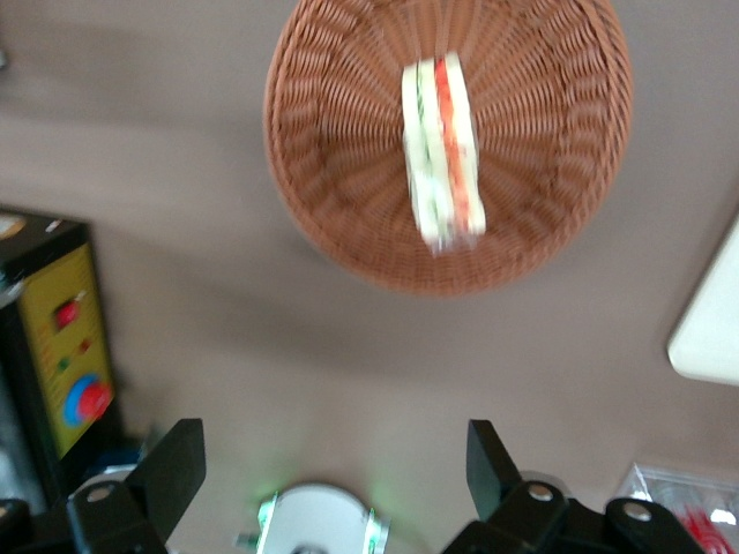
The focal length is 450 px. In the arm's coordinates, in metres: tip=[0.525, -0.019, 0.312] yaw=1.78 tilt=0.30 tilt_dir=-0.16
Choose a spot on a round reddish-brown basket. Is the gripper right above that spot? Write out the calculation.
Round reddish-brown basket: at (335, 151)
Going straight down, the gripper lands at: (392, 201)
Offset right in the image ≈ -0.055 m
Offset up in the image ≈ 0.049 m
Image right, in the arm's axes = (cos(yaw), sin(yaw)) = (cos(1.78), sin(1.78)) = (-0.208, 0.978)
Image up, in the arm's axes = (-sin(yaw), cos(yaw)) = (-0.978, -0.208)
Move = offset right × image right + offset up × image up = -0.055 × (-0.208, 0.978) + 0.049 × (-0.978, -0.208) = (-0.036, -0.064) m
Target = tip + move = (0.525, -0.019) + (-0.036, -0.064) = (0.489, -0.083) m
Distance to move = √((-0.036)² + (-0.064)²) = 0.073 m
Lined up (within 0.02 m)? 0.073 ≥ 0.02, so no
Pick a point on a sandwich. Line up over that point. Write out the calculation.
Sandwich: at (441, 151)
Going straight down, the gripper lands at: (392, 201)
Offset right in the image ≈ 0.042 m
Offset up in the image ≈ 0.061 m
Image right, in the arm's axes = (cos(yaw), sin(yaw)) = (cos(1.78), sin(1.78)) = (-0.208, 0.978)
Image up, in the arm's axes = (-sin(yaw), cos(yaw)) = (-0.978, -0.208)
Move = offset right × image right + offset up × image up = 0.042 × (-0.208, 0.978) + 0.061 × (-0.978, -0.208) = (-0.068, 0.028) m
Target = tip + move = (0.525, -0.019) + (-0.068, 0.028) = (0.457, 0.009) m
Distance to move = √((-0.068)² + 0.028²) = 0.074 m
Lined up already (within 0.02 m)? 0.074 ≥ 0.02, so no
